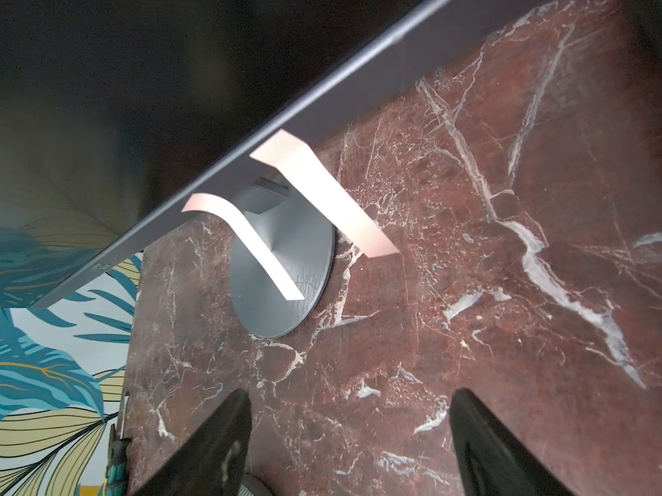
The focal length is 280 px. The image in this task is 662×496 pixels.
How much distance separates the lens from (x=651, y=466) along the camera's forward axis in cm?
13.5

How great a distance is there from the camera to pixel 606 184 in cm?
16.6

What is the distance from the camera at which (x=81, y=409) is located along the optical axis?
64.2 centimetres

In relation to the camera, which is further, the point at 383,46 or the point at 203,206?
the point at 203,206

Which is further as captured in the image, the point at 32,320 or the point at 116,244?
the point at 32,320

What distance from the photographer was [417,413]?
0.220 m

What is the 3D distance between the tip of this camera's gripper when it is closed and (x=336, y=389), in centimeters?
19.7

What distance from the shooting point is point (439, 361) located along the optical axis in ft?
0.706

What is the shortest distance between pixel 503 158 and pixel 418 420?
205mm

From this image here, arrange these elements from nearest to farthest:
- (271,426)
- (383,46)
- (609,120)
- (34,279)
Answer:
1. (383,46)
2. (609,120)
3. (34,279)
4. (271,426)

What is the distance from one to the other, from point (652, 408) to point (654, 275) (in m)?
0.067

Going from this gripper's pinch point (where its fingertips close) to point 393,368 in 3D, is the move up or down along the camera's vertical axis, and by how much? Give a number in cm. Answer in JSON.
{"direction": "down", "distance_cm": 4.8}

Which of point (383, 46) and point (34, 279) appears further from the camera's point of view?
point (34, 279)

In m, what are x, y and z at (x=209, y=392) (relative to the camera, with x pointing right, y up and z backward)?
(-0.173, -0.195, -0.421)

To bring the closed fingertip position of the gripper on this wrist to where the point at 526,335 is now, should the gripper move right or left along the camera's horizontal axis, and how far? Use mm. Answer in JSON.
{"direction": "right", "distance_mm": 126}

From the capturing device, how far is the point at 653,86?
0.519ft

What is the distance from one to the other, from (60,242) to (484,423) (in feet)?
0.805

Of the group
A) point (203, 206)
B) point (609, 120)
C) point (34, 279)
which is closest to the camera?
point (203, 206)

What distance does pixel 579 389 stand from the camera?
0.158 metres

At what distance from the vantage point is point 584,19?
0.621 feet

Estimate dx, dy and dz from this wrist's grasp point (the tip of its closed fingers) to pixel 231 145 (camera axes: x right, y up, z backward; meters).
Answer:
(-0.044, 0.085, -0.010)

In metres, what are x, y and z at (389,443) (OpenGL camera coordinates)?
(0.050, -0.151, -0.230)

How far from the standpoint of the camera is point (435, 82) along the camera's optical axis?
0.865 feet

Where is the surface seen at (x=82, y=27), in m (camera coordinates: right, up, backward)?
(-0.056, 0.047, -0.066)

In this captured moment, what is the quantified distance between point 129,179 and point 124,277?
0.783m

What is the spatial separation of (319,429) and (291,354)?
79 millimetres

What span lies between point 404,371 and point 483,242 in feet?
0.388
